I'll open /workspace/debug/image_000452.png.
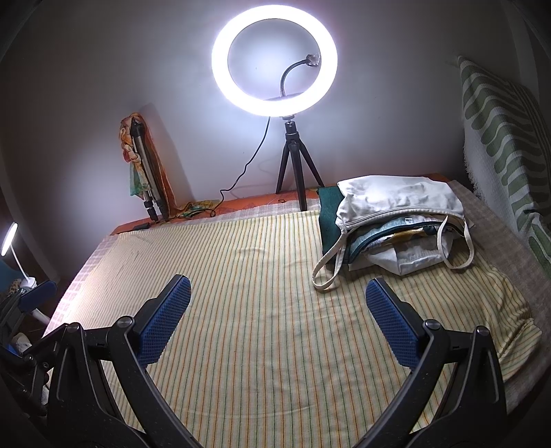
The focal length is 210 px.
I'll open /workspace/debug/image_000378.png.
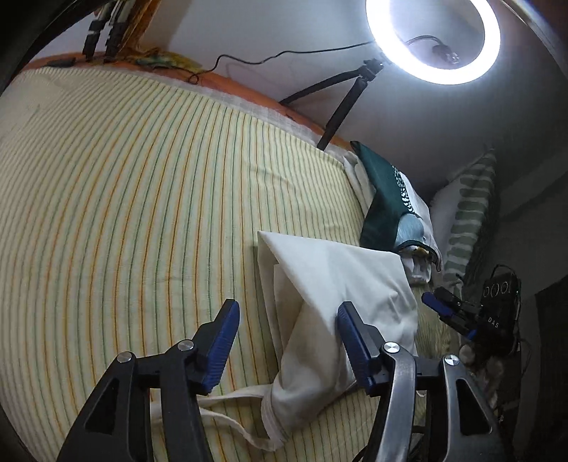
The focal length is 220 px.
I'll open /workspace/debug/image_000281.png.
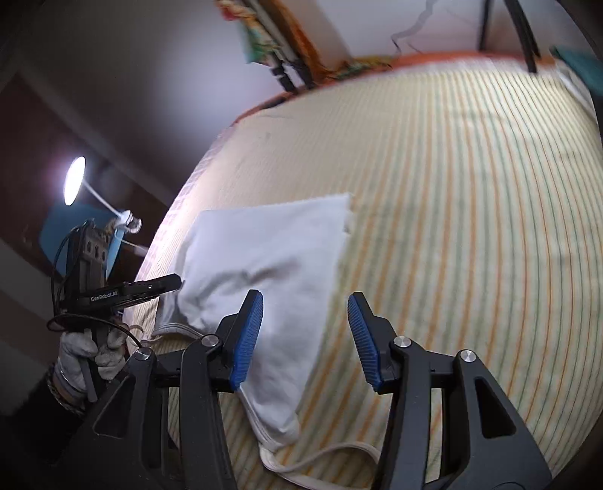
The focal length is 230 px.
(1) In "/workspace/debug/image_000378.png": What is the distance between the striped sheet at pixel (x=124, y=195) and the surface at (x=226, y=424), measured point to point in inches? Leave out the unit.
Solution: 6.9
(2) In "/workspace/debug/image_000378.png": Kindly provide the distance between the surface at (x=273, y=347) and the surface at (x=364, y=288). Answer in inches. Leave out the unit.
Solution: 3.2
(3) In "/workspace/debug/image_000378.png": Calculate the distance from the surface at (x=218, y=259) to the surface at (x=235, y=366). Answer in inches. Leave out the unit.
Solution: 3.0
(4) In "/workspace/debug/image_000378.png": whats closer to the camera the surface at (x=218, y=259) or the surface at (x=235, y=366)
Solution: surface at (x=235, y=366)
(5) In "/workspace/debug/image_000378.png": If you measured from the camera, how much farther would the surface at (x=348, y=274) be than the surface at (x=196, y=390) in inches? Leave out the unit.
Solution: 3.7
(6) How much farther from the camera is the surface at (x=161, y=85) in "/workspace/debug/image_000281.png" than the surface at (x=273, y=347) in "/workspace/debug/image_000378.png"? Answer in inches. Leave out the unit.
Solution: 16.1
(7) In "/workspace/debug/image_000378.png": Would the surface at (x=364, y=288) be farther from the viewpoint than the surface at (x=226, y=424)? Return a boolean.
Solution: true
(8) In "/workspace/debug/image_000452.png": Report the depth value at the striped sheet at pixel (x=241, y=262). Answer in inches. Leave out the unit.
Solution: 14.8
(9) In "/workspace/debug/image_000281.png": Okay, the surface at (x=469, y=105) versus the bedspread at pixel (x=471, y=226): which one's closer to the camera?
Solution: bedspread at pixel (x=471, y=226)
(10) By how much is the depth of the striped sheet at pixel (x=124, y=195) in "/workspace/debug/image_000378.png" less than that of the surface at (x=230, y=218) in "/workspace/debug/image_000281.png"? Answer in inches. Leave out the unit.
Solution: 5.3
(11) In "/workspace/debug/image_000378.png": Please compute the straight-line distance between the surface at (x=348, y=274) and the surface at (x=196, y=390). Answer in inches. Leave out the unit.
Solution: 5.0
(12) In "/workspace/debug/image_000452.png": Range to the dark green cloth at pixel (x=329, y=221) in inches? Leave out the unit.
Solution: 13.4
